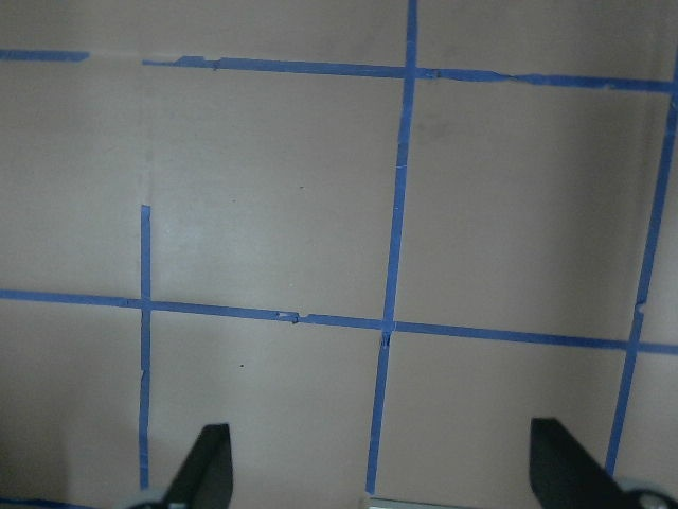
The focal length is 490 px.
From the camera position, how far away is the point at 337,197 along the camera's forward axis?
1.547ft

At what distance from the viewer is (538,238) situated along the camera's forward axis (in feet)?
1.53

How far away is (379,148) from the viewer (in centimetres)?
46.1

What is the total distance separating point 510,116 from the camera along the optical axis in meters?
0.45

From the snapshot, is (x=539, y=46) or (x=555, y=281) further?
(x=555, y=281)

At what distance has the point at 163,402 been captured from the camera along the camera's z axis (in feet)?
1.71

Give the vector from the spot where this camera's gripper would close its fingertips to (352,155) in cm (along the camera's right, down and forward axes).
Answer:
(-0.1, -15.2, 30.3)

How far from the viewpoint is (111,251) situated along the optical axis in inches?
19.41

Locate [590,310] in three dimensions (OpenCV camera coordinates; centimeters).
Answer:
(24.2, 5.3, 47.6)

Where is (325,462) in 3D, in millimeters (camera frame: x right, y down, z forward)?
(-16, 220, 523)

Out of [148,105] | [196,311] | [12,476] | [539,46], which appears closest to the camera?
[539,46]

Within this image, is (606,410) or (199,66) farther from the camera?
(606,410)

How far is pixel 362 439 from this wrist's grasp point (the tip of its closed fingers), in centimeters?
38.0

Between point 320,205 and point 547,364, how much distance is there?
0.899ft

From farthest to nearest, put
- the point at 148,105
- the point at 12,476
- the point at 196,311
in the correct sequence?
the point at 12,476 → the point at 196,311 → the point at 148,105

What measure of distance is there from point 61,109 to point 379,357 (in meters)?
0.39

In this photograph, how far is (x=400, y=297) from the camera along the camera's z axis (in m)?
0.49

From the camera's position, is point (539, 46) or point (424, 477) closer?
point (539, 46)

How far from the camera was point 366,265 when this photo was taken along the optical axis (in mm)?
482

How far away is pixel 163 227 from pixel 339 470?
31.2cm

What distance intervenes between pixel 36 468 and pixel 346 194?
45.9cm

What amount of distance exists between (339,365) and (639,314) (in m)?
0.30

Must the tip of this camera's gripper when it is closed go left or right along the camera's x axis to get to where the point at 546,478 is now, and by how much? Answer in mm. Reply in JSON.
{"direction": "right", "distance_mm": 44}

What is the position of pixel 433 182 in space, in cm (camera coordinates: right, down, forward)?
(8.8, -6.9, 46.4)

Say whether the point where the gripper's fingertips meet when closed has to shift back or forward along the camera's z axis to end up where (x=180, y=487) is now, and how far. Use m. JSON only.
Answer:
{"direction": "back", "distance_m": 0.048}

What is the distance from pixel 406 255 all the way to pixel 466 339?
4.13 inches

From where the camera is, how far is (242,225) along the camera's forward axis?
0.48 metres
